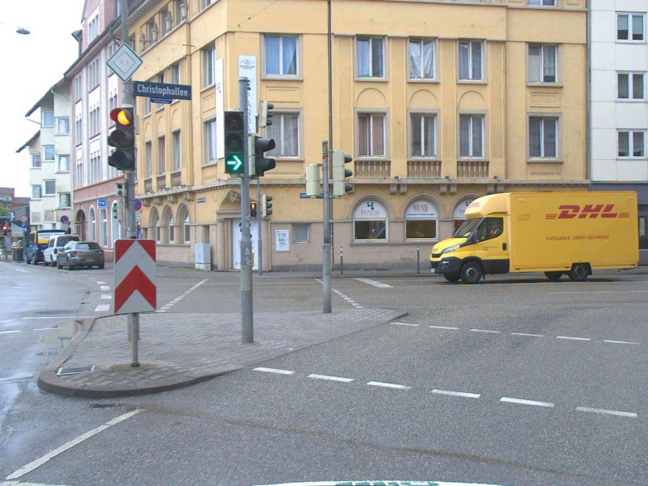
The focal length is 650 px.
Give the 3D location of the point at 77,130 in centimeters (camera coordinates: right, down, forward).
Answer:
(-1974, -864, 5340)

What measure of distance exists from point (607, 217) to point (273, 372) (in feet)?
56.5

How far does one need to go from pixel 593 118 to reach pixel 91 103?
35291 millimetres

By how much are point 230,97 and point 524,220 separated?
13546 mm

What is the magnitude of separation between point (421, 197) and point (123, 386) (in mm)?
23672

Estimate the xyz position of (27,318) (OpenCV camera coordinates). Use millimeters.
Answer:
(-5502, 1349, 12432)

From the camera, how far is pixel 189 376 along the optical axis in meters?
7.09

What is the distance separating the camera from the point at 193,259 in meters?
32.0

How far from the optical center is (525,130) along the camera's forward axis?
2932 cm

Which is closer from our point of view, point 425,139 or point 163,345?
point 163,345

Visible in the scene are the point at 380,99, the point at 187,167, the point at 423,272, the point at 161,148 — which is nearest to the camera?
the point at 423,272

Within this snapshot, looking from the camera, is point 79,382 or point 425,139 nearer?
point 79,382

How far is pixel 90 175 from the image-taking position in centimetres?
4958

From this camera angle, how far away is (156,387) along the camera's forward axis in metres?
6.72

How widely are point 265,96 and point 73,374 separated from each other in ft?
72.8

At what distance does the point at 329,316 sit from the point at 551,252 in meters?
11.8

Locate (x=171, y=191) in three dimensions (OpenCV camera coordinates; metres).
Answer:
(-7.74, -2.47, 33.48)

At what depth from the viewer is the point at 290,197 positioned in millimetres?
28246

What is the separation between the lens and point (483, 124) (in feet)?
95.4

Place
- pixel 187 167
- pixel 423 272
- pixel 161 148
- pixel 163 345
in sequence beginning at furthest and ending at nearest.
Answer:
pixel 161 148, pixel 187 167, pixel 423 272, pixel 163 345

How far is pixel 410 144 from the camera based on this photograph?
28.5 metres

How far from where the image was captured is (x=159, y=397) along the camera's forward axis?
649 centimetres

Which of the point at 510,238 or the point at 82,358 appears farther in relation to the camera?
the point at 510,238
